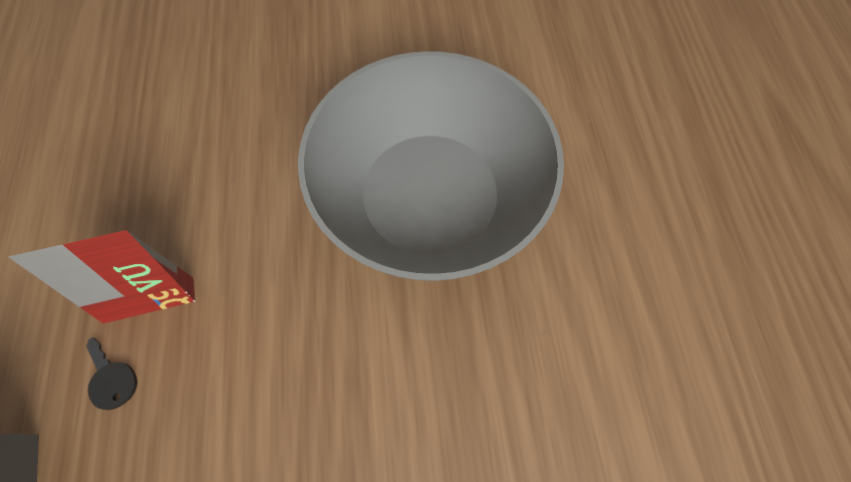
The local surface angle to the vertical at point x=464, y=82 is 28°.
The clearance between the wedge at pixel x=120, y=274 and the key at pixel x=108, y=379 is 0.9 cm.
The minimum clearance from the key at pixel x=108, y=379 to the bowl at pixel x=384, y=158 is 13.2 cm.
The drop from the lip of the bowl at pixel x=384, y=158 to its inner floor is 4.4 cm.
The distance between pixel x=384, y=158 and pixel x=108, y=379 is 20.1 cm.
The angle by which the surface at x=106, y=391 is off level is 0°.
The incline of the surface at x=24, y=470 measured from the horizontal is 90°.
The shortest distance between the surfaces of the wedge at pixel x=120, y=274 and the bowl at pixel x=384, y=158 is 7.9 cm.
